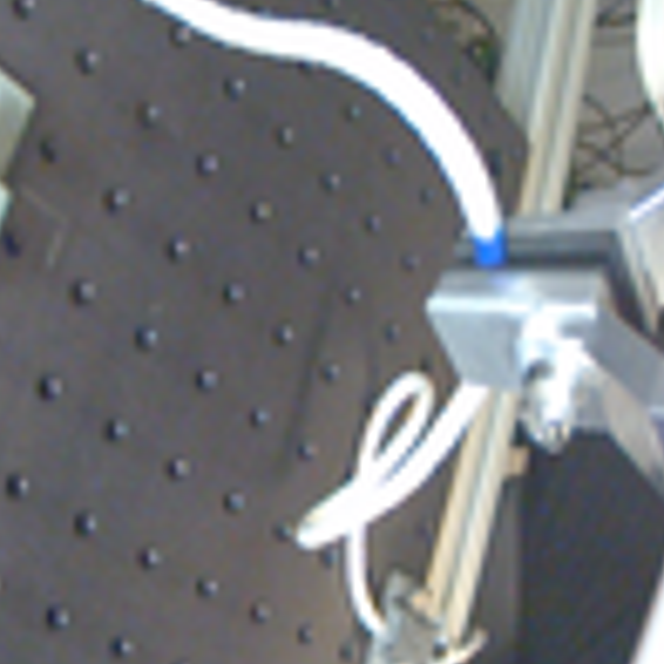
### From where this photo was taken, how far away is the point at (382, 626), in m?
0.297 metres.

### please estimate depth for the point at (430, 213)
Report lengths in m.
0.314 metres.

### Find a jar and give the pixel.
No jar visible.

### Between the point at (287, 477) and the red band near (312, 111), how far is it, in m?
Not in the image.

